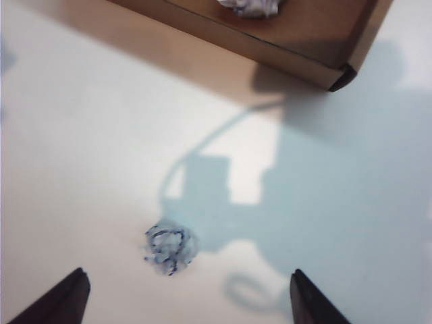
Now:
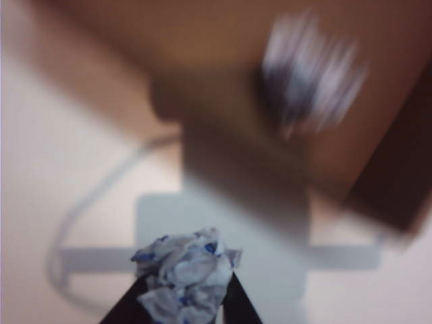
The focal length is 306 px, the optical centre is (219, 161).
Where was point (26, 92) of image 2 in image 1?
[62, 41]
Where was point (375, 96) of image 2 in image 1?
out of view
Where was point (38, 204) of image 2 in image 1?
[82, 127]
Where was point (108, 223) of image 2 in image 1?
[131, 136]
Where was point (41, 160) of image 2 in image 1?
[79, 92]
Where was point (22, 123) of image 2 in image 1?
[63, 65]
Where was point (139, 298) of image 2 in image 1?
on the gripper
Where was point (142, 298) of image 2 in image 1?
on the gripper
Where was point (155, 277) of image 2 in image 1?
on the gripper
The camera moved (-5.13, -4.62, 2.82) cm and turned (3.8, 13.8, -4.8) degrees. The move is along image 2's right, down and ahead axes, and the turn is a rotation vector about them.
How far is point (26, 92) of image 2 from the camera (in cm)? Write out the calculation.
In image 1: (62, 41)
Lens distortion: small
Without the rotation = (62, 41) rotated by (-3.8, -13.8, 4.8) degrees = (-28, 28)
Disparity in y = 28 - 92 = -64 px
Pixels from centre = 28 - 161 = -133 px
Depth = (focal length · move down - pixels from centre · move ahead) / disparity = (306 · (-4.62) - (-133) · 2.82) / (-64) = (-1413.72 - (-375.06)) / (-64) = -1038.66 / (-64) = 16.2 cm
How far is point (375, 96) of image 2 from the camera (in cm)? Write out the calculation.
In image 1: out of view, so can't triangulate
Depth by eye ≈ 16.9 cm
